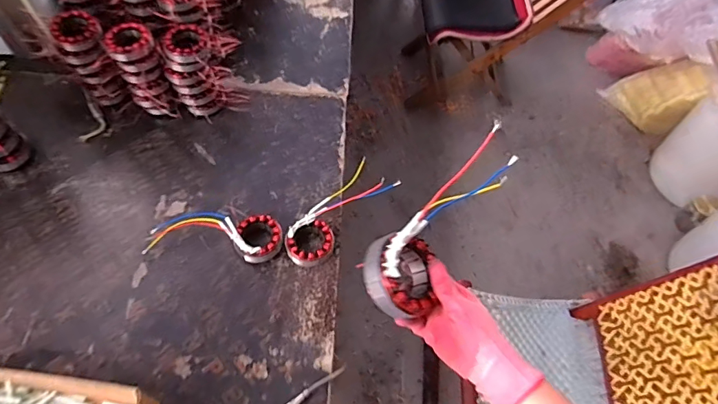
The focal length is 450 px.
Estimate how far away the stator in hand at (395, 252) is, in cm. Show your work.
Edge pixels: (373, 303), (518, 157)
Actual span ≈ 22.9 cm
Span in pixels = sqrt((518 - 373)^2 + (303 - 157)^2) = 206 px
Distance from the camera = focal length * actual span / span in pixels = 450 * 22.9 / 206 = 50.0 cm
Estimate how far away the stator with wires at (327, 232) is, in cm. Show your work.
Edge pixels: (293, 262), (382, 178)
Actual span ≈ 24.1 cm
Span in pixels = sqrt((382 - 293)^2 + (262 - 178)^2) = 122 px
Distance from the camera = focal length * actual span / span in pixels = 450 * 24.1 / 122 = 88.9 cm
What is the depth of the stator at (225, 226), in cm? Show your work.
Edge pixels: (150, 231), (283, 240)
Actual span ≈ 24.9 cm
Span in pixels = sqrt((283 - 150)^2 + (240 - 231)^2) = 133 px
Distance from the camera = focal length * actual span / span in pixels = 450 * 24.9 / 133 = 84.2 cm
